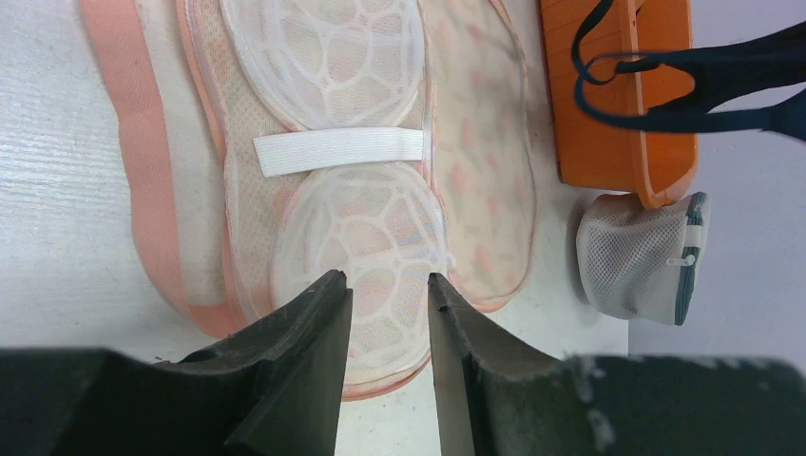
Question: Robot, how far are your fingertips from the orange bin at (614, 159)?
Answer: 385 millimetres

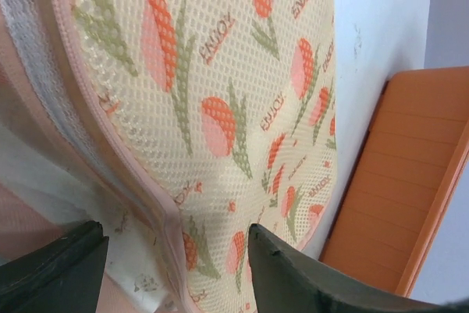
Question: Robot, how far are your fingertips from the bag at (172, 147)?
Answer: 43 millimetres

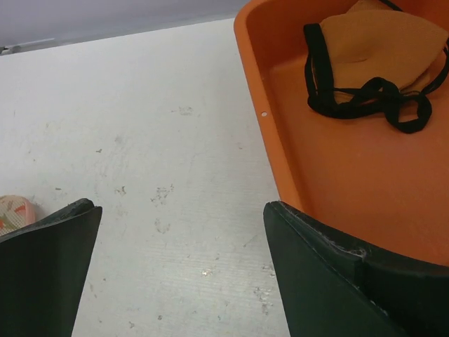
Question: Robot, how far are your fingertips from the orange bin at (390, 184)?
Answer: 300 millimetres

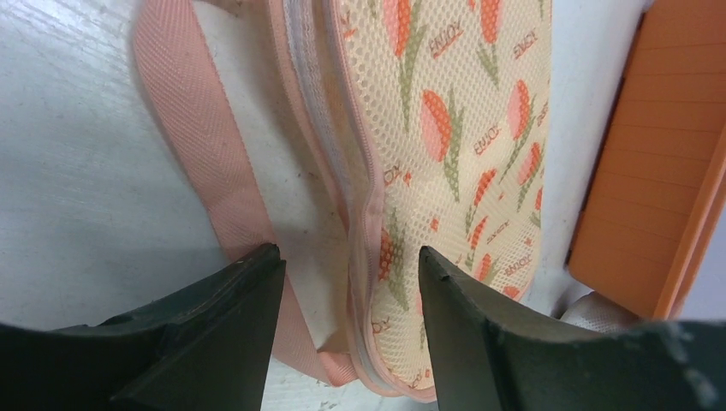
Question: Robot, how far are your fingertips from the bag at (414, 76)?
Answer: 72 millimetres

